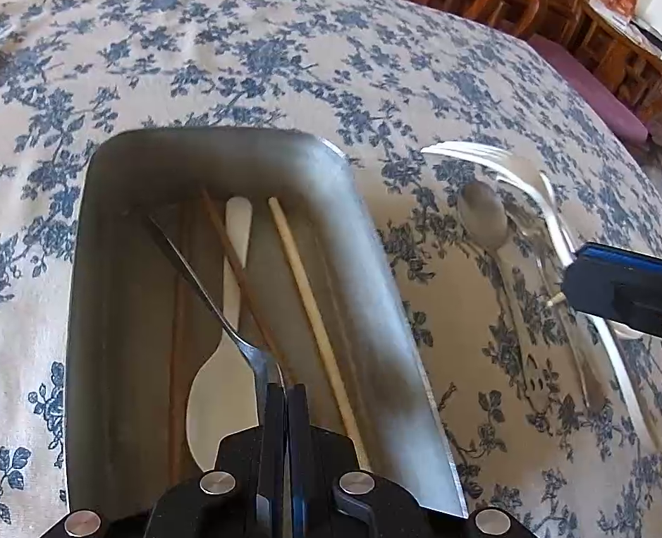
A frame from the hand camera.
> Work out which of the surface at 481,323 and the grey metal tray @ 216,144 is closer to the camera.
The grey metal tray @ 216,144.
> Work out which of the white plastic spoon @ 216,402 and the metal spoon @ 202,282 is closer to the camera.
The white plastic spoon.
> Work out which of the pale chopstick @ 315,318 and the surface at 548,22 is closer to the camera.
The pale chopstick @ 315,318.
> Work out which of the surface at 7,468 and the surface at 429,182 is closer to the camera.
The surface at 7,468.
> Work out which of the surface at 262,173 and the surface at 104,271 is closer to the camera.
The surface at 104,271.
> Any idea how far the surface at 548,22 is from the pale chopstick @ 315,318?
About 168.4 centimeters.
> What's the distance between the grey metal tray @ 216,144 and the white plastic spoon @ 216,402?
About 12.4 centimeters.
